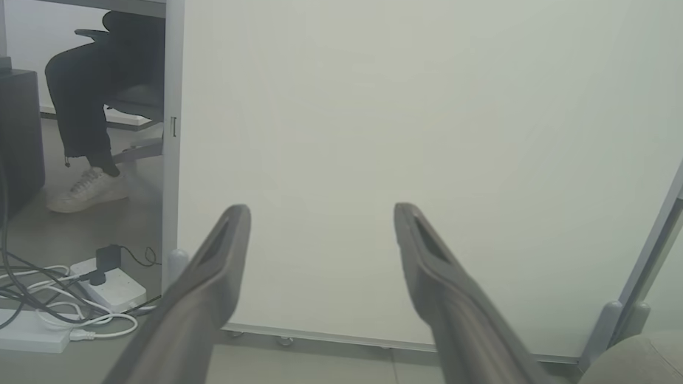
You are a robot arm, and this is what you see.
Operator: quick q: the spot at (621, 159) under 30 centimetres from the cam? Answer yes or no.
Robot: no
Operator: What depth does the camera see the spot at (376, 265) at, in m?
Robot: 0.74 metres
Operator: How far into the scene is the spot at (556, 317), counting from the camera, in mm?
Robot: 824 millimetres
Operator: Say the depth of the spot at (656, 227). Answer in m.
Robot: 0.76 metres
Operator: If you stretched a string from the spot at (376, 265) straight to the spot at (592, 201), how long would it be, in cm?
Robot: 45 centimetres
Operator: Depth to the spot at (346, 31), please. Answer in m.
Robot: 0.58 metres
